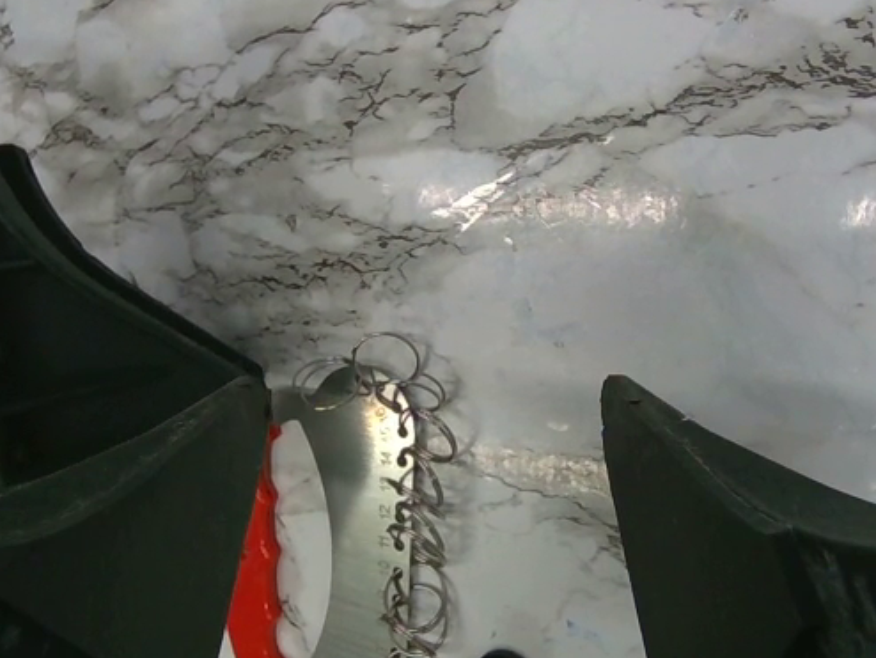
Query: Give the lateral move that would center the gripper on the red curved grip seen at x=254, y=609. (in m)
Result: left 0.074 meters
